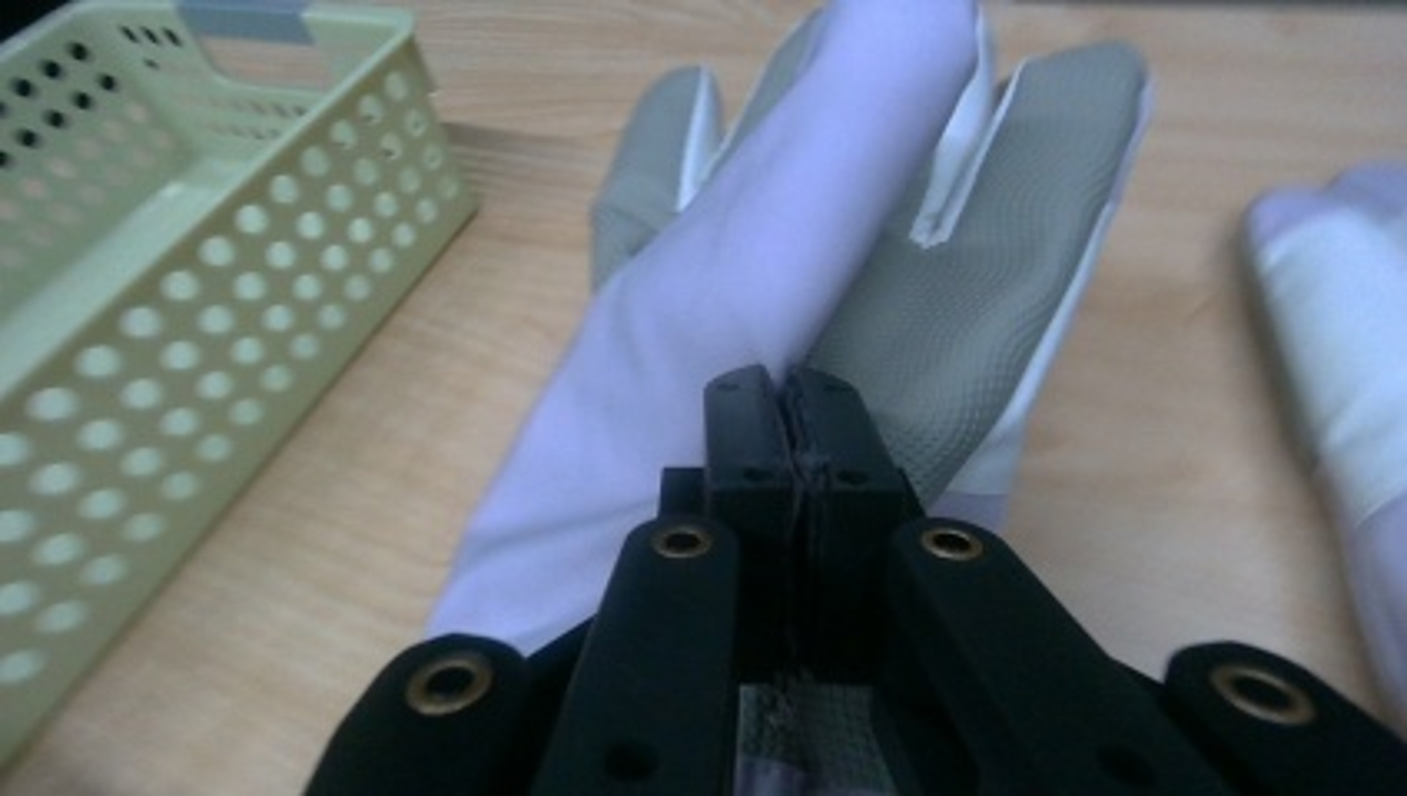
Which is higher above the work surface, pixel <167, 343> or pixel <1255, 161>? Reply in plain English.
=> Of pixel <167, 343> and pixel <1255, 161>, pixel <167, 343> is higher.
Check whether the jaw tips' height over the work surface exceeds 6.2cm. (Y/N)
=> Y
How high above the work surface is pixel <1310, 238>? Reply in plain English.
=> Relative to the work surface, the height of pixel <1310, 238> is 2.5cm.
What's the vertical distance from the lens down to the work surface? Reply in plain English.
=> The lens's height over the work surface is 19.4cm.
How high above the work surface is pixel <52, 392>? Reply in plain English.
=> Measured up from the work surface, pixel <52, 392> is at 7.2cm.
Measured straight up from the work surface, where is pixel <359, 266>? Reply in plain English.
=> Measured up from the work surface, pixel <359, 266> is at 2.7cm.
